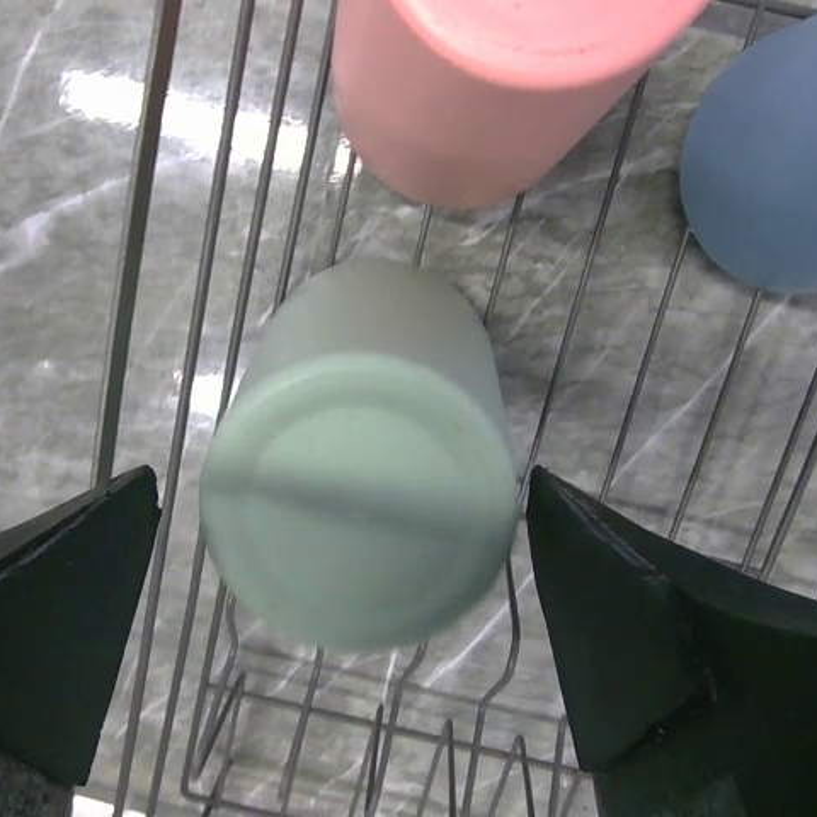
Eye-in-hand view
**The pink cup at pixel (463,97) is how far from the camera?
a: 5 in
b: 8 in**
a

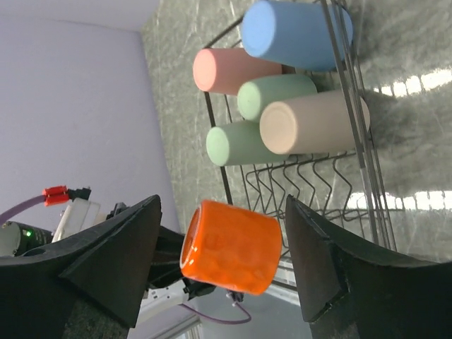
**The blue cup at pixel (286,33) is how far from the camera?
a: 6 in
b: 2 in
c: 3 in
d: 12 in**
d

